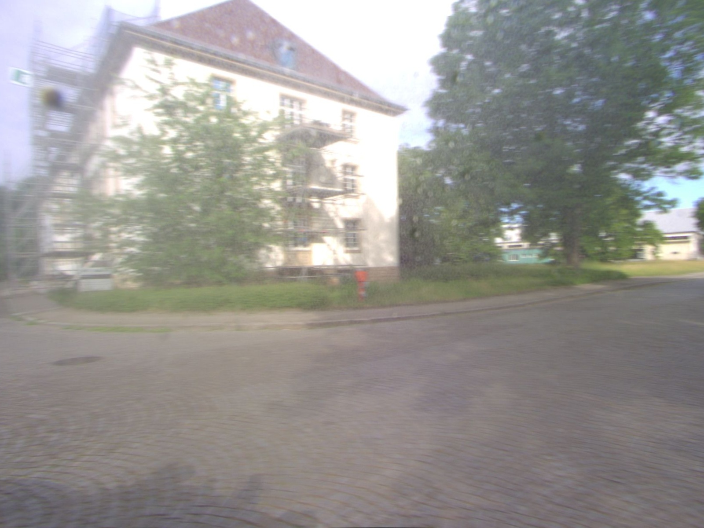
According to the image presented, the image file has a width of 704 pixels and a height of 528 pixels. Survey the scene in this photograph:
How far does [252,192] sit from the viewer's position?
16.5m

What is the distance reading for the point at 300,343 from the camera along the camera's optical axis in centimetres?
831

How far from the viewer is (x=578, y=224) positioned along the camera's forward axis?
852 inches

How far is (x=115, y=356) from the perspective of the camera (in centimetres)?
765

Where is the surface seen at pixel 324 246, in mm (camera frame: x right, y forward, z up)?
(-1724, 27516, 1065)

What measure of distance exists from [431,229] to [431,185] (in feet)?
69.7

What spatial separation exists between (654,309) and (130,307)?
15.9 m

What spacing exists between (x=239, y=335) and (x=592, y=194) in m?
21.0

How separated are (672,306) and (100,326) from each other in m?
16.2

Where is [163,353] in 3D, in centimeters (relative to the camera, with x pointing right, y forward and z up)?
(-330, 781, -152)

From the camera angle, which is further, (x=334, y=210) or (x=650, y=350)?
(x=334, y=210)

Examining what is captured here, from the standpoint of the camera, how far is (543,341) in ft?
24.8

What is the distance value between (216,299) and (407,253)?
34348 mm

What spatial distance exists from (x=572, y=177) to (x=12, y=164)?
31.6m

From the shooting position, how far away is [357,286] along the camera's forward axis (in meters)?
15.7

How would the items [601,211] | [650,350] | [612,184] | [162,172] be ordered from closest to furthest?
[650,350] < [162,172] < [601,211] < [612,184]

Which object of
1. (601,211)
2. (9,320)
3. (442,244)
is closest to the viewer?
(9,320)

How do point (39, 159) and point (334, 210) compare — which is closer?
point (334, 210)

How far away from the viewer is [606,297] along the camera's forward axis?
15357mm

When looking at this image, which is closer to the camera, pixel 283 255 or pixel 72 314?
pixel 72 314

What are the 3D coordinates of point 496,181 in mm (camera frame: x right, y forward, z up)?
(6396, 18759, 3492)

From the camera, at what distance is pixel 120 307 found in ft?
48.1

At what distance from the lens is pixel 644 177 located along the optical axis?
2606 centimetres
